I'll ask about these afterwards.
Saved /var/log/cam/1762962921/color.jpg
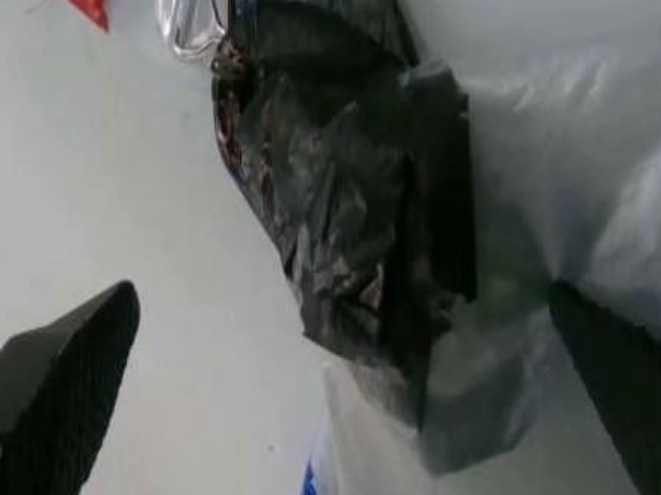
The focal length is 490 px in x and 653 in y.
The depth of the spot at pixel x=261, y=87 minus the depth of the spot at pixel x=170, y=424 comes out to -0.115 meters.
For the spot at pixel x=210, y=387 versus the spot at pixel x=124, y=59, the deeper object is the spot at pixel x=210, y=387.
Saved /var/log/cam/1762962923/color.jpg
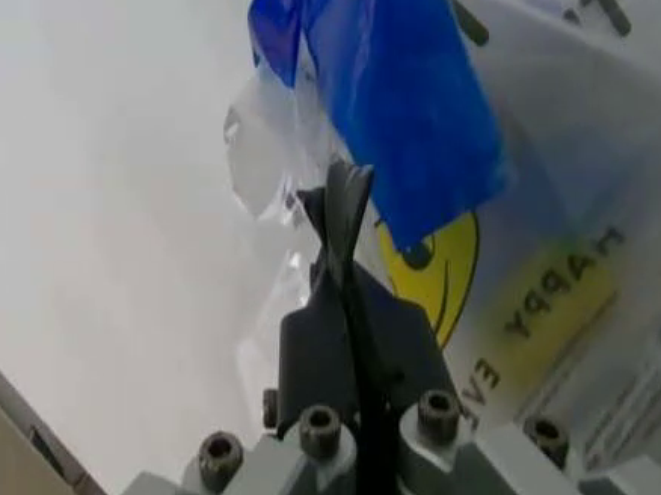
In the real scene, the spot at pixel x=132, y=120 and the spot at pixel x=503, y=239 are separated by 0.368 meters, point to point.
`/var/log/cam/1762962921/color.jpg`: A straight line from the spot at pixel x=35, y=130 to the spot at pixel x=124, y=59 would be 0.067 meters long.
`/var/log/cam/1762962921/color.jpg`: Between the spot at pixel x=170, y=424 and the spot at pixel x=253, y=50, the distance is 0.173 meters.
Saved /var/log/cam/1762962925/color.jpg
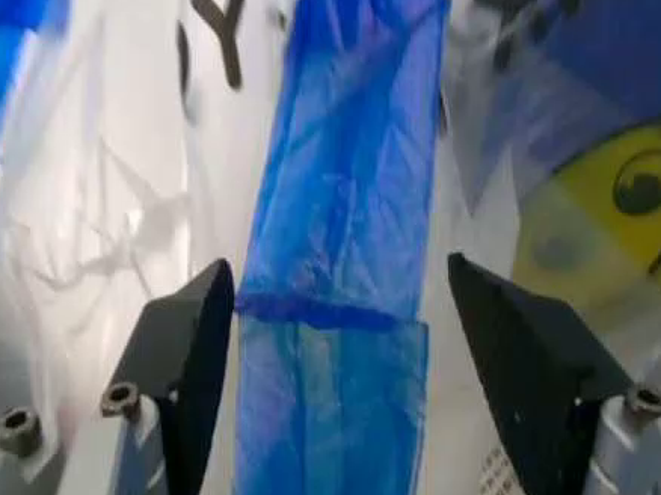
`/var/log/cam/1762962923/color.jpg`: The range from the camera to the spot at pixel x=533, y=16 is 0.310 meters.
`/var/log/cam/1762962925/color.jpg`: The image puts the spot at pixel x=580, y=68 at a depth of 0.210 meters.
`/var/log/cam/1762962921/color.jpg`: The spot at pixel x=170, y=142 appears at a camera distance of 0.194 meters.
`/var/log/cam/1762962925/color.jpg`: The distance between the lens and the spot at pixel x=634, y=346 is 0.223 meters.
